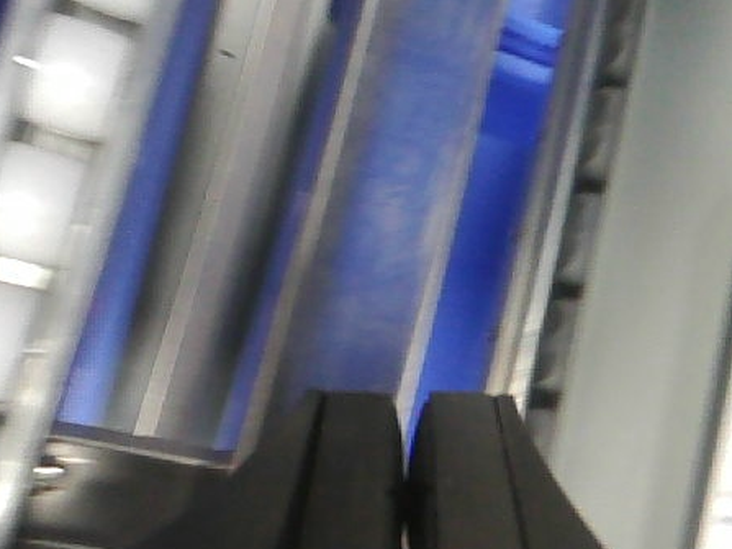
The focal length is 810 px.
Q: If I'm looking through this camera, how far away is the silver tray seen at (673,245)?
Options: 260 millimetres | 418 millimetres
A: 260 millimetres
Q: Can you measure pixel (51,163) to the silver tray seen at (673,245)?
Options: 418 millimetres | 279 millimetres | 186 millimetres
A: 186 millimetres
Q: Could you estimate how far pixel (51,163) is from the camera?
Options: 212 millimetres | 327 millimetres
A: 212 millimetres
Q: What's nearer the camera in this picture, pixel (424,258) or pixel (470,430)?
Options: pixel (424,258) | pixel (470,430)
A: pixel (470,430)
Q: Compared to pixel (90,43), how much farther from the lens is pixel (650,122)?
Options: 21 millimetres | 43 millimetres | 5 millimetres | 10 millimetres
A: 43 millimetres
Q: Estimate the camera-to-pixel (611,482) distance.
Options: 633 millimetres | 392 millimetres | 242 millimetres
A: 242 millimetres
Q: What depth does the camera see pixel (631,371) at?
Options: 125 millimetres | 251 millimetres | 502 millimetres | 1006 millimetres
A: 251 millimetres
